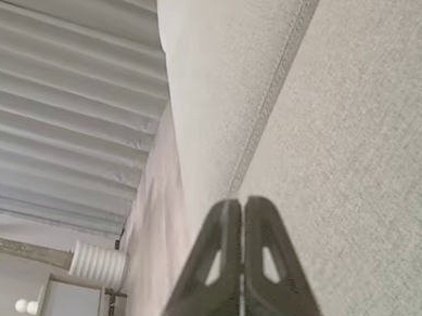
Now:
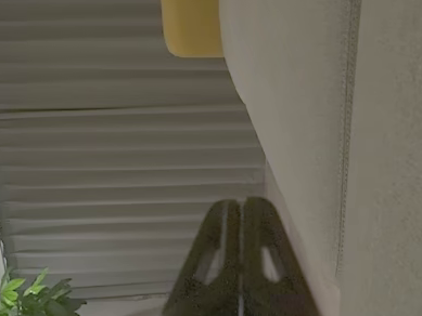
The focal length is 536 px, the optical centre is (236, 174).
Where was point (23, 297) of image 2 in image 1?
out of view
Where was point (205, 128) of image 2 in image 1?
[113, 61]
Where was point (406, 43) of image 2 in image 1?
[362, 42]
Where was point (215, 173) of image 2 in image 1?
[109, 110]
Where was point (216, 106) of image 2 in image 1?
[131, 43]
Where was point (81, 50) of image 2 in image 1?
out of view
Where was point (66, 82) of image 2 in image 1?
out of view
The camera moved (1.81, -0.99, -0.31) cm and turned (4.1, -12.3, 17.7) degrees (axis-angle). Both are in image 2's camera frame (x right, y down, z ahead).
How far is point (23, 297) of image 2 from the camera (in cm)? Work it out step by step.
Match in image 1: out of view, so can't triangulate
Estimated depth ≈ 357.0 cm
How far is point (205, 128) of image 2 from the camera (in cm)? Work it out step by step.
Match in image 1: (113, 61)
Lens distortion: small
Corrected for the turn = (113, 61) rotated by (-4.1, 12.3, -17.7) degrees = (208, 126)
Disparity in x = 208 - 205 = 3 px, too small to triangulate
Estimated depth ≈ 378.8 cm
